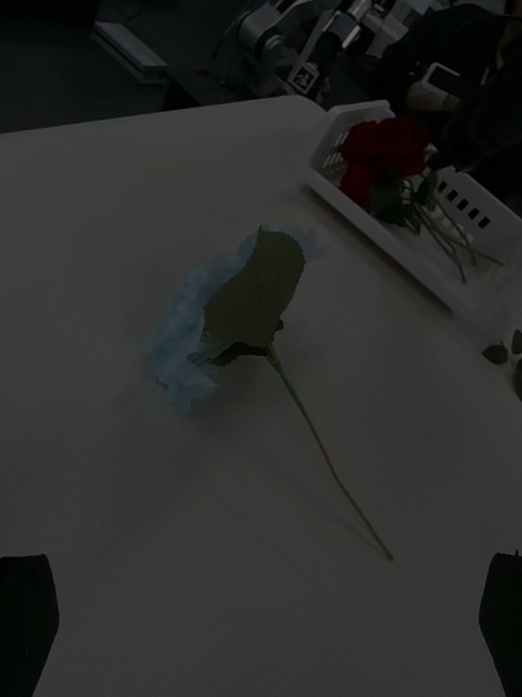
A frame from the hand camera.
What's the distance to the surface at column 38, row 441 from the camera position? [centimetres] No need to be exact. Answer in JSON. {"value_cm": 32}
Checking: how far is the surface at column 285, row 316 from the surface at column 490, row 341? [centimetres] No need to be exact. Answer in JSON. {"value_cm": 38}
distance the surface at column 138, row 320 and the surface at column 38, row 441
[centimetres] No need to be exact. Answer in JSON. {"value_cm": 14}
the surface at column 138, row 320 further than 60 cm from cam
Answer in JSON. {"value": false}
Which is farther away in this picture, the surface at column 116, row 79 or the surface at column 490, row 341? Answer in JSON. {"value": "surface at column 116, row 79"}
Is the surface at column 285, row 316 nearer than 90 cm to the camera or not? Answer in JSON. {"value": true}
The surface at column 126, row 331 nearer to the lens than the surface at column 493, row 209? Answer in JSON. {"value": true}
